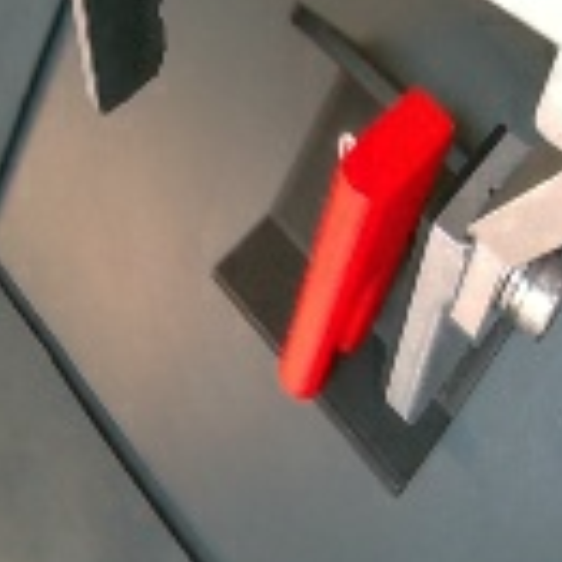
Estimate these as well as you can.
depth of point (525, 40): 11.9 in
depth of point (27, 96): 16.8 in
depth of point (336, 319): 10.7 in
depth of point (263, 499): 14.4 in
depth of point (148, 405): 15.6 in
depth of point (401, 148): 9.4 in
